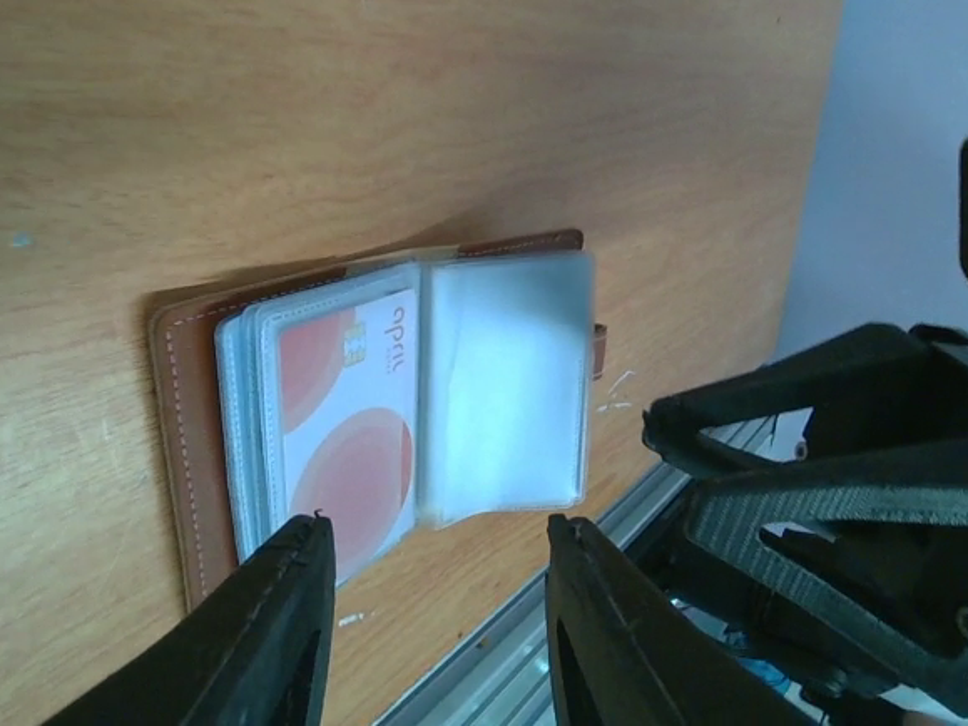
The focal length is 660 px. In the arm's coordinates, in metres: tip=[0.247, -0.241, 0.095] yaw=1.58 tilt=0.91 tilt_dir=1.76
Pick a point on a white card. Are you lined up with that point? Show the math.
White card: pixel (345, 425)
Where the gripper would land, going straight down: (141, 394)
Gap right in the image: about 0.049 m
Gap up in the image: about -0.022 m
Image right, in the arm's axes = (cos(yaw), sin(yaw)) = (cos(1.58), sin(1.58)) = (-0.009, 1.000)
Image up, in the arm's axes = (-sin(yaw), cos(yaw)) = (-1.000, -0.009)
Move = gap right * image right + gap up * image up = 0.049 * (-0.009, 1.000) + (-0.022) * (-1.000, -0.009) = (0.022, 0.049) m
Goal = tip + move = (0.247, -0.241) + (0.022, 0.049) = (0.269, -0.192) m
Distance to move = sqrt(0.022^2 + 0.049^2) = 0.054 m
Lined up (within 0.02 m)? 0.054 >= 0.02, so no
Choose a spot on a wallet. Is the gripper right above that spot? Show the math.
Wallet: pixel (183, 425)
Where the gripper would land, going straight down: (141, 394)
Gap right in the image: about 0.006 m
Gap up in the image: about -0.009 m
Image right, in the arm's axes = (cos(yaw), sin(yaw)) = (cos(1.58), sin(1.58)) = (-0.009, 1.000)
Image up, in the arm's axes = (-sin(yaw), cos(yaw)) = (-1.000, -0.009)
Move = gap right * image right + gap up * image up = 0.006 * (-0.009, 1.000) + (-0.009) * (-1.000, -0.009) = (0.009, 0.006) m
Goal = tip + move = (0.247, -0.241) + (0.009, 0.006) = (0.256, -0.235) m
Distance to move = sqrt(0.009^2 + 0.006^2) = 0.011 m
Lined up (within 0.02 m)? 0.011 < 0.02, so yes
